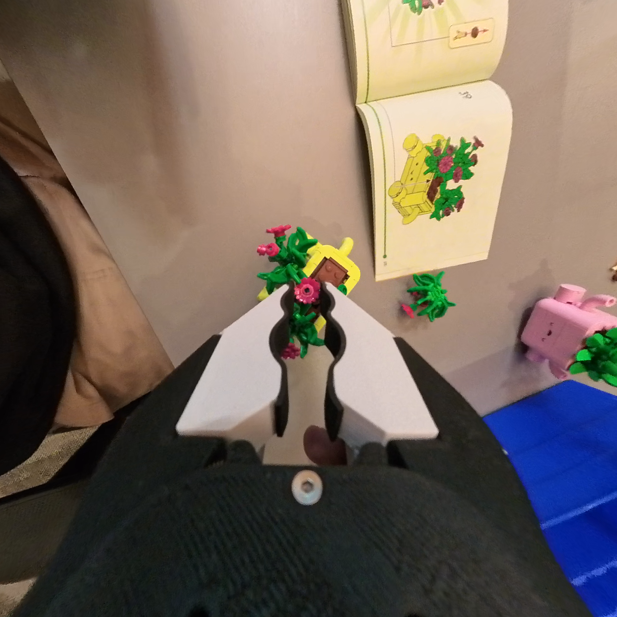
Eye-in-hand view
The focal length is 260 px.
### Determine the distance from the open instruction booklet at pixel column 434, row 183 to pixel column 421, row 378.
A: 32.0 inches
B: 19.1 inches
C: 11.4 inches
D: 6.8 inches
D: 6.8 inches

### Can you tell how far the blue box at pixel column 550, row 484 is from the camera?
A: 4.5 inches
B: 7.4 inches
B: 7.4 inches

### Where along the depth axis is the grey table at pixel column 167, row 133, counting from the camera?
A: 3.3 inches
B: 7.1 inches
B: 7.1 inches

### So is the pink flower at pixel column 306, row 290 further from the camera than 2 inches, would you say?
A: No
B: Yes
B: Yes

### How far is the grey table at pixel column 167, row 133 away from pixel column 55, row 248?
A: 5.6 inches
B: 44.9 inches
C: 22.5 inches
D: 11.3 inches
A: 5.6 inches

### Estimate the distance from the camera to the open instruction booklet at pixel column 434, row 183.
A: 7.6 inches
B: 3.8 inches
A: 7.6 inches

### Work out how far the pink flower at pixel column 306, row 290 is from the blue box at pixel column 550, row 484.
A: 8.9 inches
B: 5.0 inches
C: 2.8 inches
A: 8.9 inches

